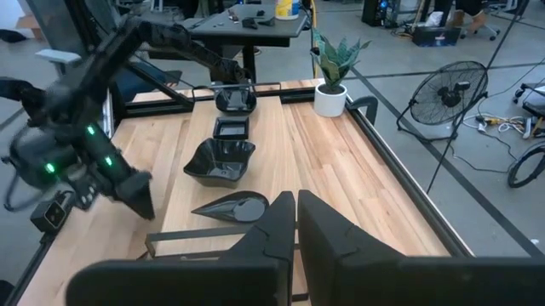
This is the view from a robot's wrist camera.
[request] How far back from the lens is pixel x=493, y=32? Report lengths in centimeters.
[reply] ~409.1 cm
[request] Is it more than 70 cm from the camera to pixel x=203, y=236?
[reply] nope
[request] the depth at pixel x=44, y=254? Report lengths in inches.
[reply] ~19.7 in
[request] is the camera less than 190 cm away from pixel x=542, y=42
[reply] nope
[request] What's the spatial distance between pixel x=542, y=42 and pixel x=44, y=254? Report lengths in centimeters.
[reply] ~569.1 cm
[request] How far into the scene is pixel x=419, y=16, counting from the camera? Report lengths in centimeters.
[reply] ~425.0 cm
